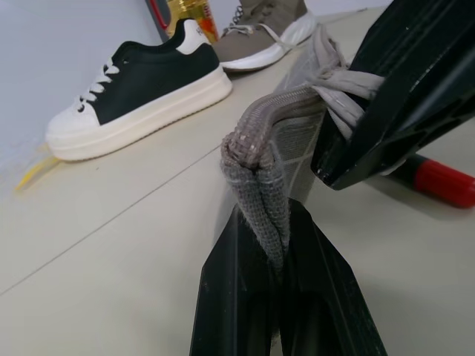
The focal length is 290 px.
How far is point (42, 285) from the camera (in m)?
0.206
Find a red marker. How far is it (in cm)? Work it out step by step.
Position in the image: (424, 174)
Edge pixels: (430, 194), (442, 164)
Span in pixels = √((442 − 430)² + (194 − 164)²) = 32 px
Actual span ≈ 1.8 cm
Depth = focal length × actual span / span in pixels = 290 × 1.8 / 32 = 16.3 cm
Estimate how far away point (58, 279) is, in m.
0.205
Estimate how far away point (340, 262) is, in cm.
6.2
